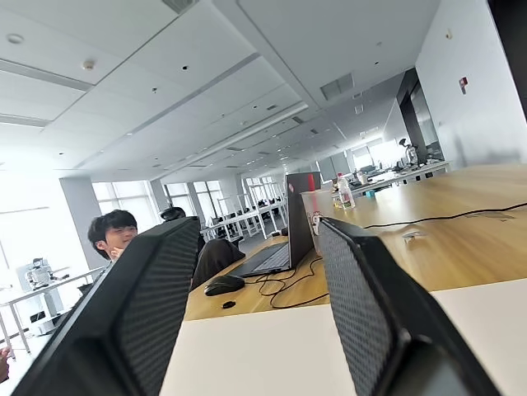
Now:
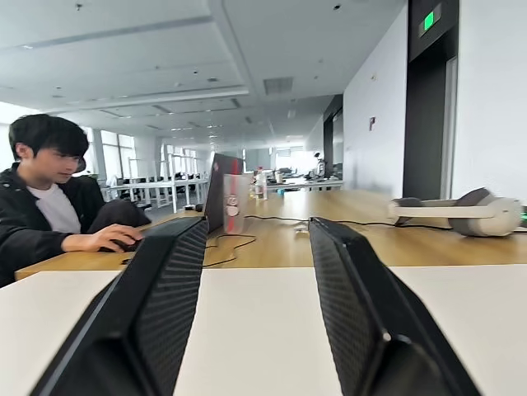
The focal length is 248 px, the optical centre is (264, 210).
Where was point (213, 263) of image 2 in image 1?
[314, 298]
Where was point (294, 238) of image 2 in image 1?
[407, 248]
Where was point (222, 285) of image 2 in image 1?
[329, 328]
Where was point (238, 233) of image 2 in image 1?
hidden
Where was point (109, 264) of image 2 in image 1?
[212, 309]
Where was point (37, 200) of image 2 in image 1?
hidden
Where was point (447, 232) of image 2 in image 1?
out of view
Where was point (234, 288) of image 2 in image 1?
hidden
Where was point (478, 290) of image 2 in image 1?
out of view
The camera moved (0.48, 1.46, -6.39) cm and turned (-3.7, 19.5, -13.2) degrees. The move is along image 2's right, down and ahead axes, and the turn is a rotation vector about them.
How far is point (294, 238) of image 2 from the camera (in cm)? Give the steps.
In image 1: (407, 248)
Lens distortion: small
Corrected for the turn = (407, 248) rotated by (3.7, -19.5, 13.2) degrees = (301, 247)
Disparity in y = 247 - 238 = 9 px, too small to triangulate
Depth ≈ 66.0 cm
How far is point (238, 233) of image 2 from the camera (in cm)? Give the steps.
In image 1: hidden, so can't triangulate
Depth ≈ 73.7 cm
